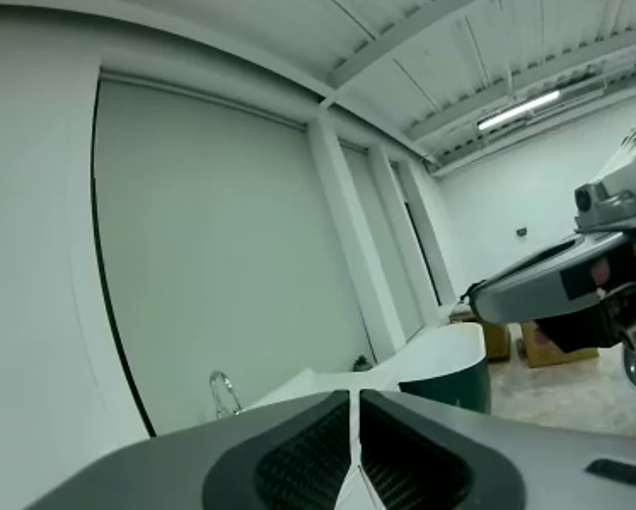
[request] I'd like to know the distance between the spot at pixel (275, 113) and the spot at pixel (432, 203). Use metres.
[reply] Straight line: 2.729 metres.
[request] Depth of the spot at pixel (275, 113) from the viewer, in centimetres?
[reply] About 183.0 centimetres from the camera.
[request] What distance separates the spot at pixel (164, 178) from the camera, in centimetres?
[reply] I'd say 112.4 centimetres.
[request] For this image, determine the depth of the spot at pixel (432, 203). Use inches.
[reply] Close to 142.5 inches.
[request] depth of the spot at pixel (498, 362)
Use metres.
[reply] Roughly 1.884 metres.
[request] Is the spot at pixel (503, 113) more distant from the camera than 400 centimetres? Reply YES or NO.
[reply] NO
